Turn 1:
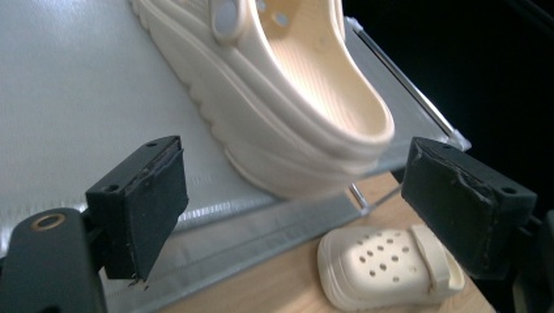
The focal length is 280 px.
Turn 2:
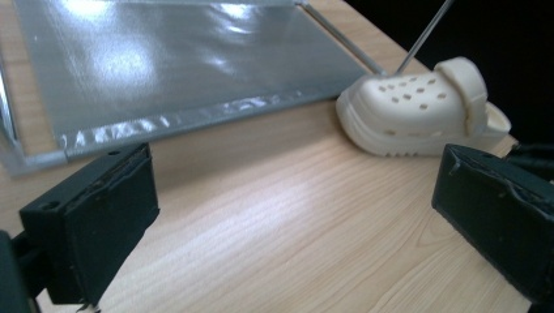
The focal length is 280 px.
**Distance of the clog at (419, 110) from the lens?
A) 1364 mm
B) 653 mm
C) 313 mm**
C)

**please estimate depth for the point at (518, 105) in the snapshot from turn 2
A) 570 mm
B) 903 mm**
A)

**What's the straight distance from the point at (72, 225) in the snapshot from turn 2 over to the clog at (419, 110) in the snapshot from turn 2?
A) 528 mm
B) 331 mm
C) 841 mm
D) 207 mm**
B)

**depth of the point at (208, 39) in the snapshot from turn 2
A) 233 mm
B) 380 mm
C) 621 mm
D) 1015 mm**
B)

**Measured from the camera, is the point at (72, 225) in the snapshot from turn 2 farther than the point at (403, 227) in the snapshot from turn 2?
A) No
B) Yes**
A)

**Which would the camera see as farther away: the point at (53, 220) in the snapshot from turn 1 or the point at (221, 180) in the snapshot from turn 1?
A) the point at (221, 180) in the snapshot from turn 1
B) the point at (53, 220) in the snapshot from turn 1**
A)

